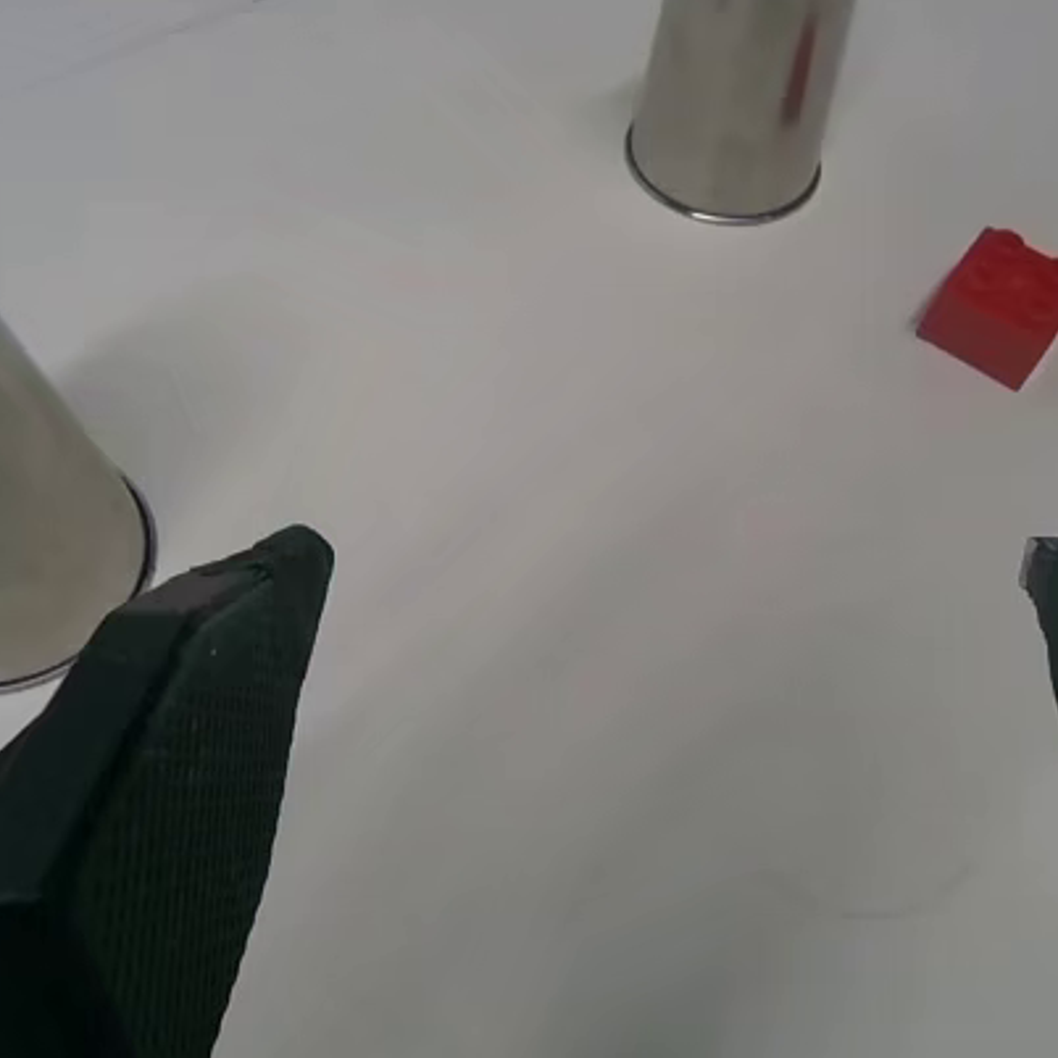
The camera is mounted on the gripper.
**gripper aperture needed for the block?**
3.2 cm

